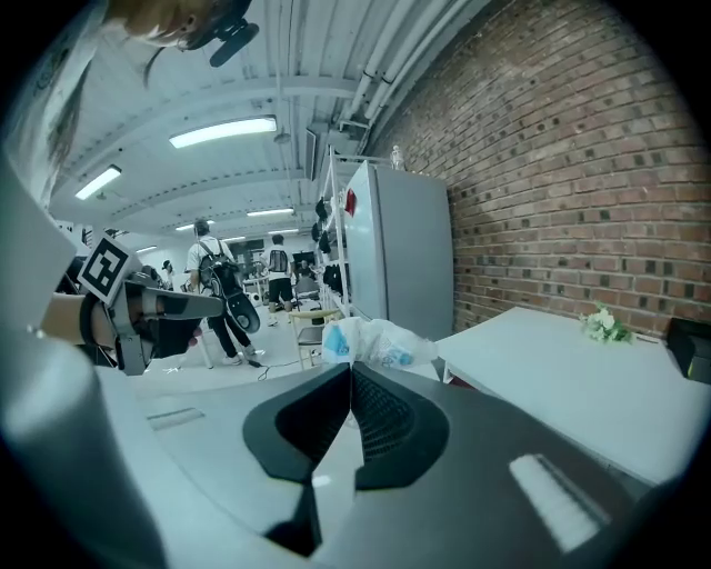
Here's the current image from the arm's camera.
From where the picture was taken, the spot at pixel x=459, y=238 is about 96.4 cm away.
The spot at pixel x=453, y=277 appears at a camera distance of 105.9 cm.
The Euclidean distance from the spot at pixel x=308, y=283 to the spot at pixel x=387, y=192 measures 258.1 cm.
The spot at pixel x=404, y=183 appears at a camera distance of 81.5 cm.
